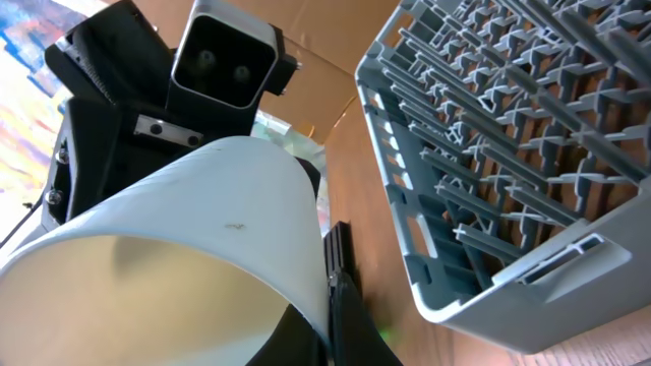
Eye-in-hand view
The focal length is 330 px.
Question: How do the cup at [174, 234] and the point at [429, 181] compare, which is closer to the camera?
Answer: cup at [174, 234]

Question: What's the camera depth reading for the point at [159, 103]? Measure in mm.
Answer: 226

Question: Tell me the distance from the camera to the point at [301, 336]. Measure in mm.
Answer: 61

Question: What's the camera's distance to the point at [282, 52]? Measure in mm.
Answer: 167

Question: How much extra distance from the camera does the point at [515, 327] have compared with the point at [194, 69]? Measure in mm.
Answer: 79

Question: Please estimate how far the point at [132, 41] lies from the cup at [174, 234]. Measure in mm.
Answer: 206

